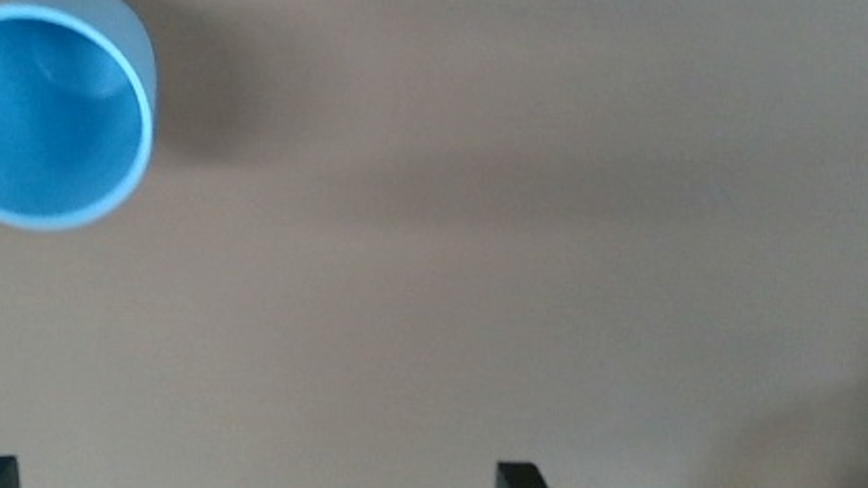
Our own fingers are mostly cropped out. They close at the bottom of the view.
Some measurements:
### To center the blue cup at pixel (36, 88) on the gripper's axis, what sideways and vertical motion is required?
left: 4.4 in, up: 3.2 in

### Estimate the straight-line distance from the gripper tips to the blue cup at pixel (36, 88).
9.7 in

